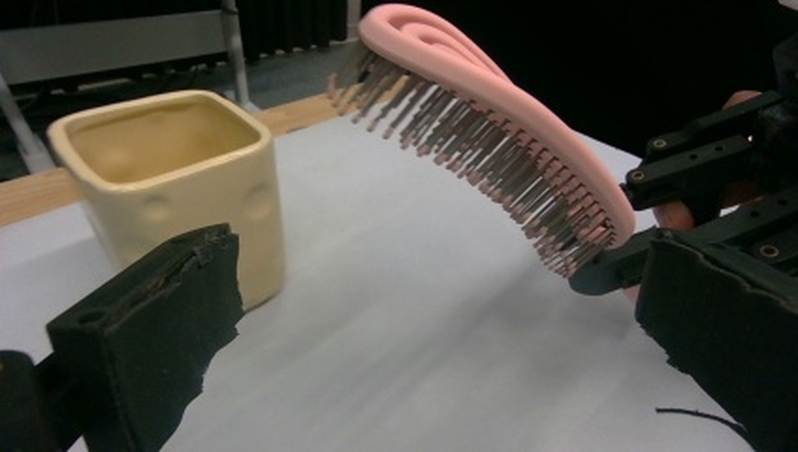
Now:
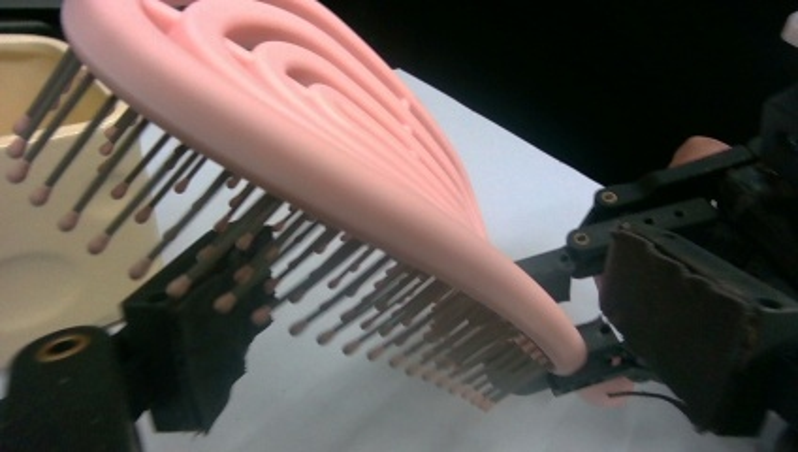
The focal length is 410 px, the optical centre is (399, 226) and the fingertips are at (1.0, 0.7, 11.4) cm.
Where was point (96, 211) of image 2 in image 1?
[251, 215]
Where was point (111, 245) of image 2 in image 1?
[260, 240]
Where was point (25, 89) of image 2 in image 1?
[185, 131]
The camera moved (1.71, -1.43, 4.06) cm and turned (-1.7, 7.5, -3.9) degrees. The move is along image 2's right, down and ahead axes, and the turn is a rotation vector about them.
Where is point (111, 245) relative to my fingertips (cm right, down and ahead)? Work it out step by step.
Same point in image 1: (260, 240)
Lens distortion: small
Corrected for the turn = (260, 240) rotated by (1.7, -7.5, 3.9) degrees = (197, 216)
Disparity in x = 197 − 111 = 86 px
Pixels from centre = 197 − 399 = -202 px
Depth = (focal length × move right − pixels from centre × move ahead) / disparity = (410 × 1.71 − (-202) × 4.06) / 86 = (701.1 − (-820.12)) / 86 = 1521.22 / 86 = 17.7 cm
Right of the camera = (x − centre x) × depth / focal length = (111 − 399) × 17.7 / 410 = -12.4 cm
Down from the camera = (y − centre y) × depth / focal length = (245 − 226) × 17.7 / 410 = 0.8 cm
Offset = (right, down, depth) − fingertips = (-12.4, 0.8, 17.7) − (1.0, 0.7, 11.4) = (-13.4, 0.1, 6.3) cm
Between the fingers? no
